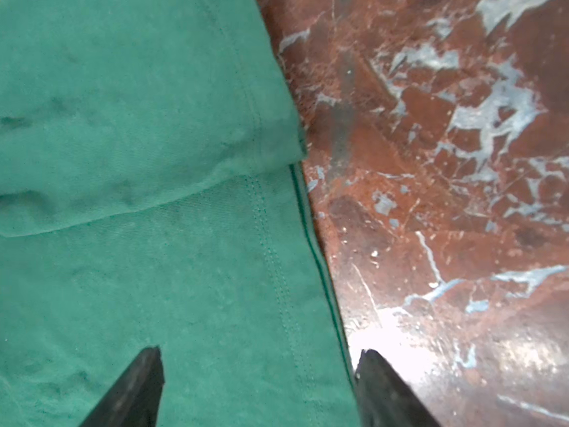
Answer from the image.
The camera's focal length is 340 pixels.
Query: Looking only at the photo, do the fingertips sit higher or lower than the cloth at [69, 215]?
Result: lower
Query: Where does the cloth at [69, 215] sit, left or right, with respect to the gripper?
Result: left
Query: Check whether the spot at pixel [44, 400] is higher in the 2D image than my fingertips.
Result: no
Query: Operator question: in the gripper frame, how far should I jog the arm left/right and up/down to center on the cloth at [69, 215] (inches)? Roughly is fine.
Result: left: 4 inches / down: 1 inch
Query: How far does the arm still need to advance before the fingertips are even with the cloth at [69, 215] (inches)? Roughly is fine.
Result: ~4 inches
